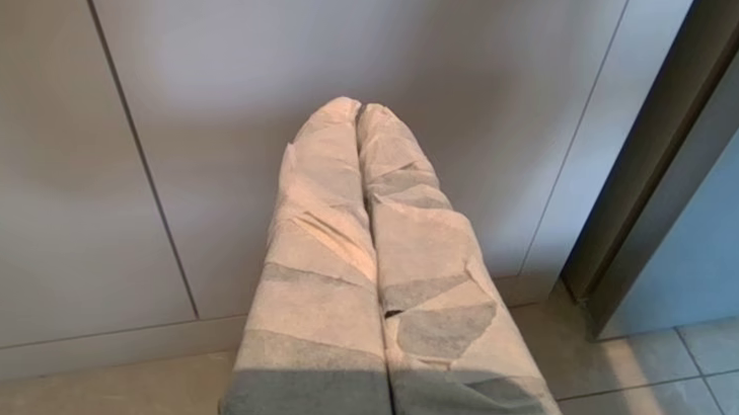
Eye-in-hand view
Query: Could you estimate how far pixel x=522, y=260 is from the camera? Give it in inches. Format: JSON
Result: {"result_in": 38}
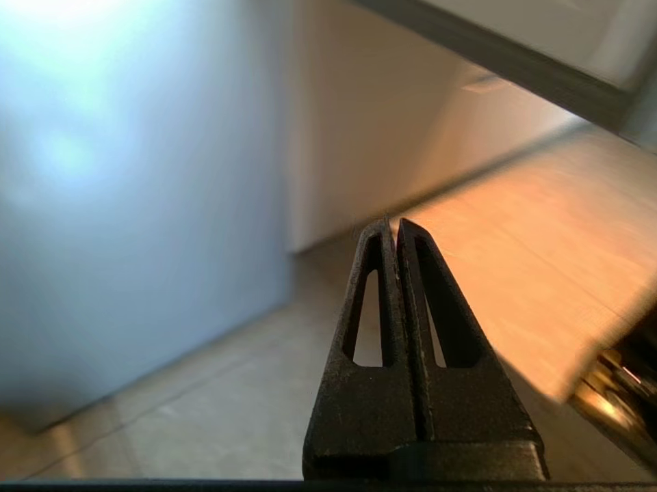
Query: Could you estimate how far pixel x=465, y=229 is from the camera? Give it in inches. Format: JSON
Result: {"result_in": 55}
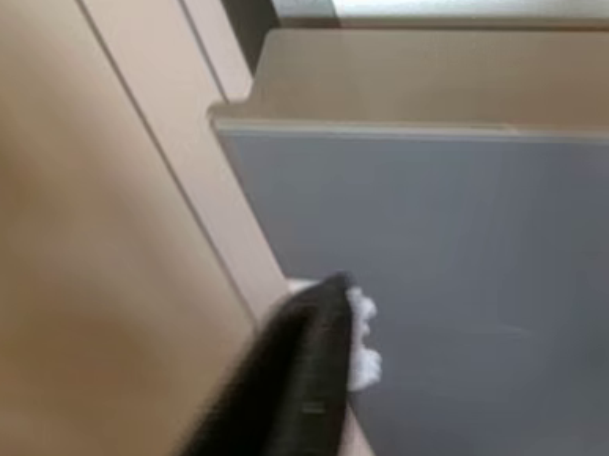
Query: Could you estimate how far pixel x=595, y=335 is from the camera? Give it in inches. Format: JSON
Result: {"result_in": 18}
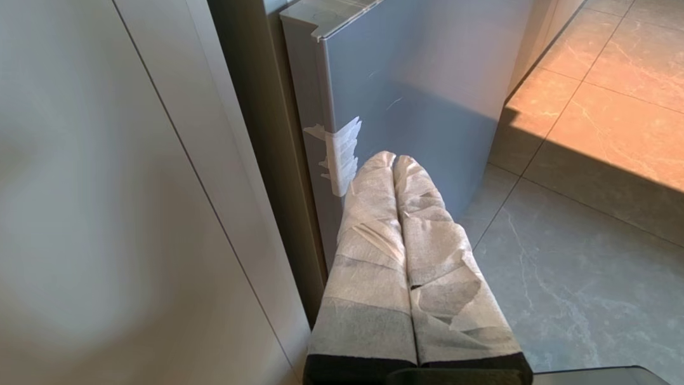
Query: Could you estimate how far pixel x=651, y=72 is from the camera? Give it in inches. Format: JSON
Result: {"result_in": 59}
